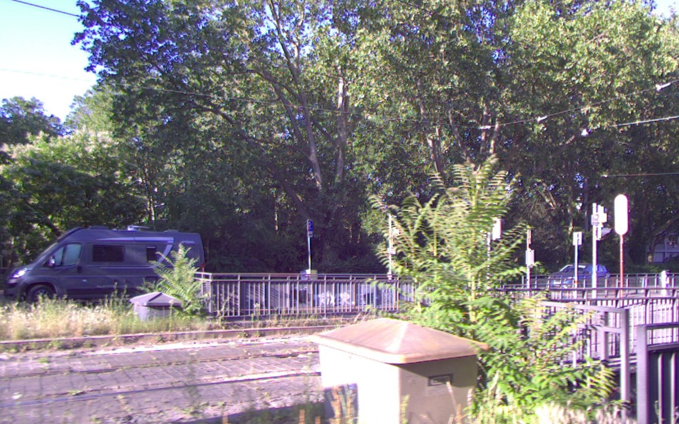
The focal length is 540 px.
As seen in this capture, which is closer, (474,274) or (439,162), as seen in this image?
(474,274)

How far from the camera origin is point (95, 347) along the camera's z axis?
939cm

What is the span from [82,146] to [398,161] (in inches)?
1188

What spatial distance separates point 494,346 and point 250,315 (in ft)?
35.1

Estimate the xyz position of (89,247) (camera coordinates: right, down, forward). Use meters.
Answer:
(-7.88, 1.09, 17.20)

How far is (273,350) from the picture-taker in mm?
9263

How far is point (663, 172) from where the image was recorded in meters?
40.3

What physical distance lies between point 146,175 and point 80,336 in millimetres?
57398

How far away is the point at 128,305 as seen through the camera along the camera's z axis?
12174 mm

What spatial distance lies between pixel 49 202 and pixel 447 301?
4950cm

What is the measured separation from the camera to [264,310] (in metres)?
11.8

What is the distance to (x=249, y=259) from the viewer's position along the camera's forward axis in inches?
1060

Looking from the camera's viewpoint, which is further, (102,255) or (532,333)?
(102,255)

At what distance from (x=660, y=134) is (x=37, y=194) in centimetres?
4759

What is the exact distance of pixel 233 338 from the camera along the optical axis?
1065 centimetres

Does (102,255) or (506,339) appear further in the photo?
(102,255)

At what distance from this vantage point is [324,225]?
29770 mm

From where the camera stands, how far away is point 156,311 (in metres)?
10.9

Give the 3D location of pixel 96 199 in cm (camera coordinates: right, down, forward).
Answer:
(-2250, -108, 5078)

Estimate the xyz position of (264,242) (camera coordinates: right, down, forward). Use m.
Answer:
(-3.83, 1.54, 27.79)

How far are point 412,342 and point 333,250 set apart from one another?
25.9m

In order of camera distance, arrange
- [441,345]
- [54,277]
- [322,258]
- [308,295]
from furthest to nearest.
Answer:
1. [322,258]
2. [54,277]
3. [308,295]
4. [441,345]

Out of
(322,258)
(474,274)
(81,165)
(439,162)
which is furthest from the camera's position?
(81,165)
